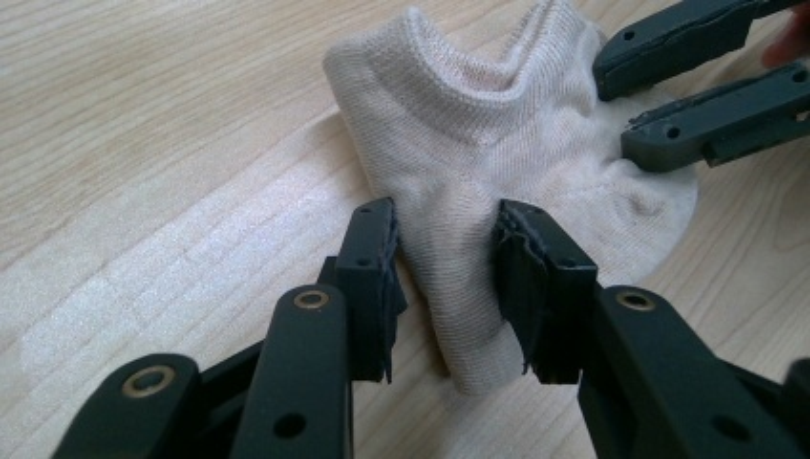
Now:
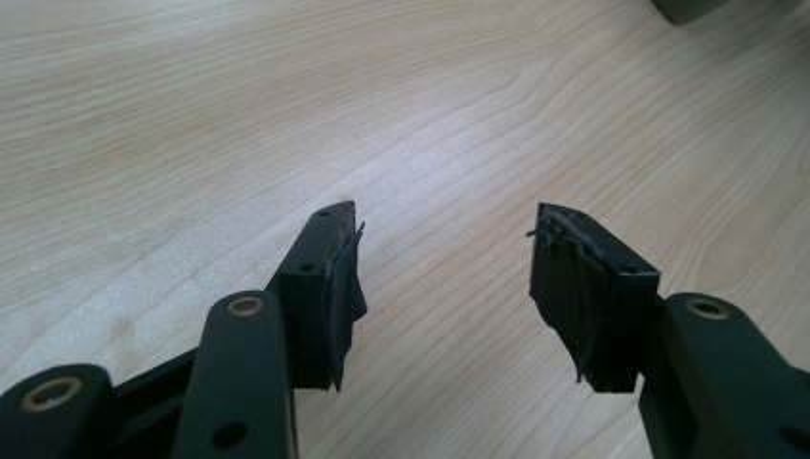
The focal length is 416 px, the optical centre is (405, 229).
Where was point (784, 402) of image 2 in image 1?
on the gripper
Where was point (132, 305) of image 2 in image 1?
[18, 312]
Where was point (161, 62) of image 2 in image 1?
out of view
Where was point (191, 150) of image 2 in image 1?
[94, 103]
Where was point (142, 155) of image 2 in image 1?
[24, 114]
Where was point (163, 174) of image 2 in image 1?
[55, 138]
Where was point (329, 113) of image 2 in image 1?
[279, 45]
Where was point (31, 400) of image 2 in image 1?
on the gripper
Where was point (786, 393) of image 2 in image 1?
on the gripper
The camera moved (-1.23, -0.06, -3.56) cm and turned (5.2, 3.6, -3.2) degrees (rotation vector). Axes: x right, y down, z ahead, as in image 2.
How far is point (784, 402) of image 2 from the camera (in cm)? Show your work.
Same point in image 1: it moves with the camera, so can't triangulate
Depth by eye ≈ 5.0 cm
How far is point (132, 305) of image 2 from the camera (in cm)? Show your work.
Same point in image 1: (18, 312)
Lens distortion: small
With the camera's turn undone = (18, 312) rotated by (-5.2, -3.6, 3.2) degrees = (-49, 334)
Shift in x = -49 − 132 = -181 px
Pixels from centre = -49 − 405 = -454 px
Depth = (focal length × move right − pixels from centre × move ahead) / shift = (416 × (-1.23) − (-454) × (-3.56)) / (-181) = (-511.68 − 1616.24) / (-181) = -2127.92 / (-181) = 11.8 cm
